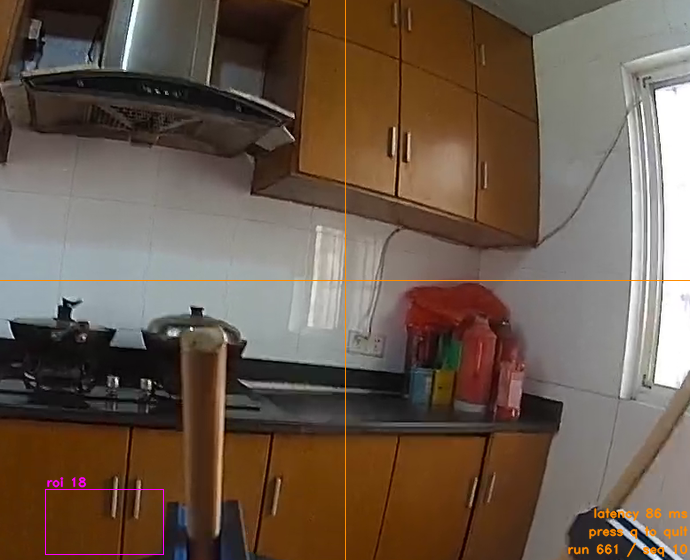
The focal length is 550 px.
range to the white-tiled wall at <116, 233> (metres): 1.77
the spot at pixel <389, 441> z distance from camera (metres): 1.60
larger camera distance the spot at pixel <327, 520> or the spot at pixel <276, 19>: spot at pixel <276, 19>
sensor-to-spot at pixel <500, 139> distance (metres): 2.16
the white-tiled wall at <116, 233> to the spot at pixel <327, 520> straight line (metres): 1.18
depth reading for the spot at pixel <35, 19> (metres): 1.56
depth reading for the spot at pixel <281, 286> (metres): 2.06
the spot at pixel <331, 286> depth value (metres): 2.16
